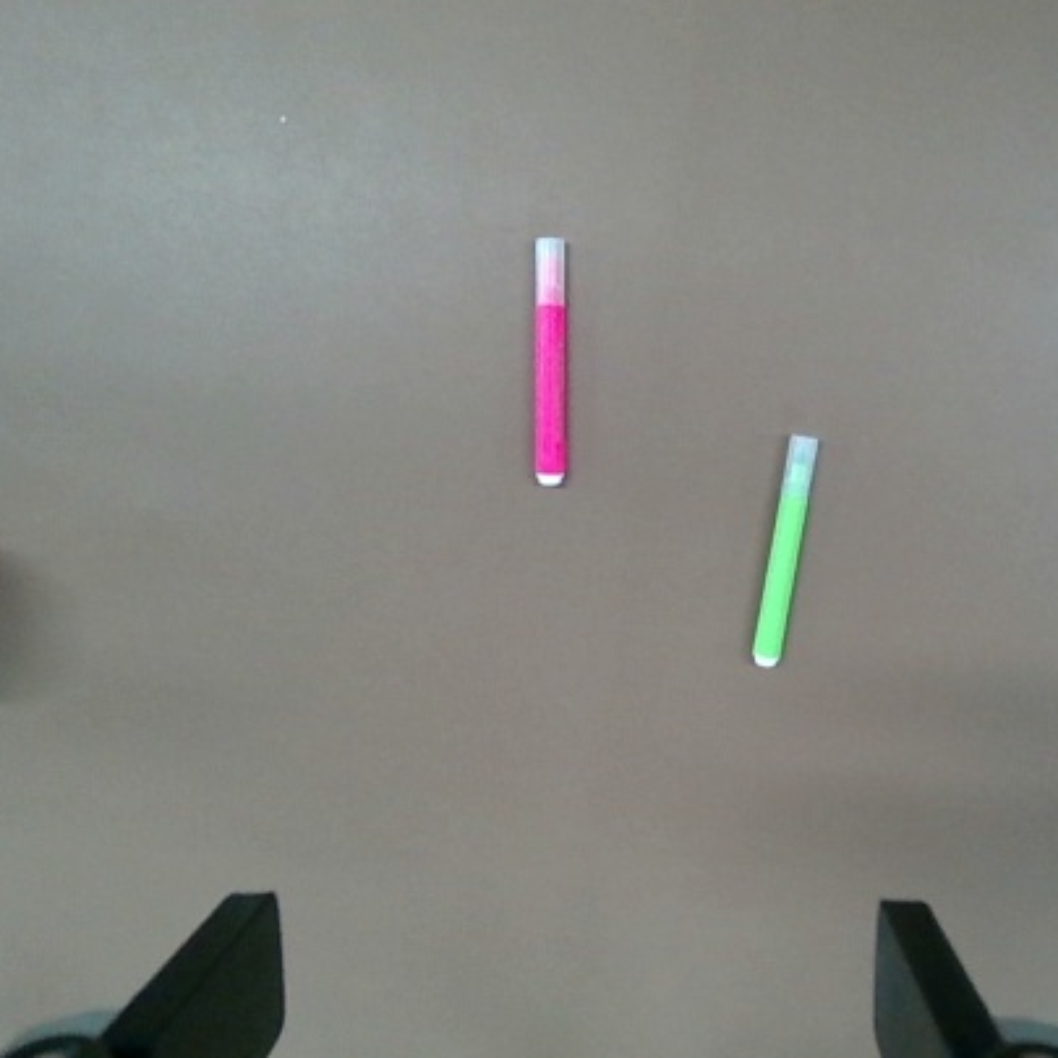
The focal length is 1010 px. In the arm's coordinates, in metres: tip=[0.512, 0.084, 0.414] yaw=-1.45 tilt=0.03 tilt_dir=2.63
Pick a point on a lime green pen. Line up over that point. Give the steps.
Lime green pen: at (782, 552)
Where the gripper would land: (645, 558)
Error right in the picture ≈ 0.077 m
Error up in the picture ≈ 0.003 m
Picture right, in the arm's axes = (cos(yaw), sin(yaw)) = (cos(-1.45), sin(-1.45)) = (0.121, -0.993)
Picture up, in the arm's axes = (-sin(yaw), cos(yaw)) = (0.993, 0.121)
Move = error right × picture right + error up × picture up = 0.077 × (0.121, -0.993) + 0.003 × (0.993, 0.121) = (0.012, -0.076) m
Target = tip + move = (0.512, 0.084) + (0.012, -0.076) = (0.524, 0.008) m
Length of the move = √(0.012² + (-0.076)²) = 0.077 m
Already lined up (within 0.02 m)? 0.077 ≥ 0.02, so no
